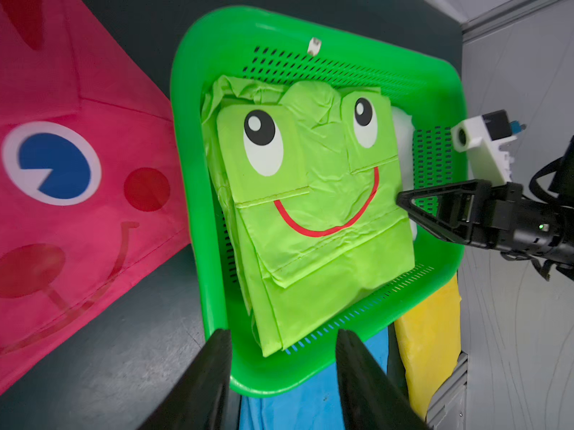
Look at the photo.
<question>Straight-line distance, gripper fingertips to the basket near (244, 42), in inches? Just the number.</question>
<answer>6.4</answer>
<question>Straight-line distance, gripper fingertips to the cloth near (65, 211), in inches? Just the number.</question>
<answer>7.2</answer>
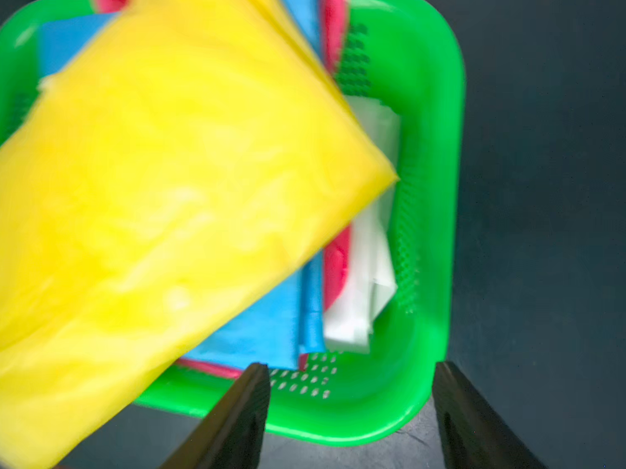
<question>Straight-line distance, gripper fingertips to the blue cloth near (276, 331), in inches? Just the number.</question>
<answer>3.1</answer>
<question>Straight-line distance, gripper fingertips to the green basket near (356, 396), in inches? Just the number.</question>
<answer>3.1</answer>
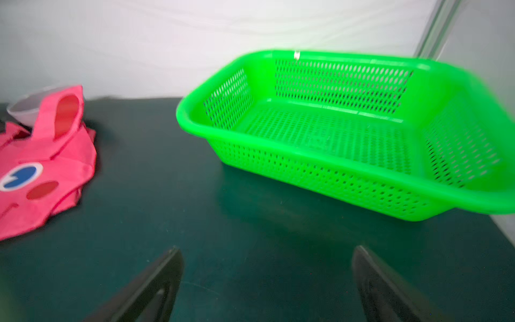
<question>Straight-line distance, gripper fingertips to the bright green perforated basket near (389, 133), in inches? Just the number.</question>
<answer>13.3</answer>
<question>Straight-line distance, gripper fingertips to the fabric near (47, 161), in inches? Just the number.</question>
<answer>17.5</answer>
